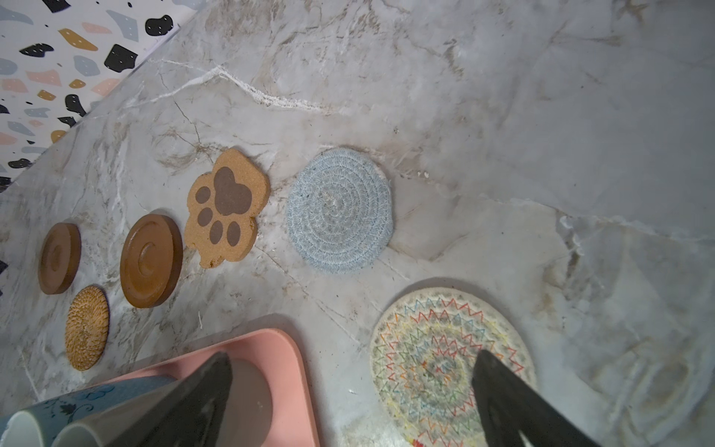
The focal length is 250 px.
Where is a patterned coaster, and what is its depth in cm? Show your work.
Position in the image: (425, 340)
Opposite edges: (396, 426), (493, 307)
Size in pixels = sqrt((493 - 396)^2 + (426 - 307)^2) = 154 px
Actual size ≈ 10.5 cm
Depth = focal length * actual size / size in pixels = 250 * 10.5 / 154 = 17.0 cm
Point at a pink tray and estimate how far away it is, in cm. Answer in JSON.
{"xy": [271, 345], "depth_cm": 22.9}
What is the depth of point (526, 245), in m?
0.17
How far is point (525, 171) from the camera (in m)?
0.17
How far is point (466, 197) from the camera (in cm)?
18.7
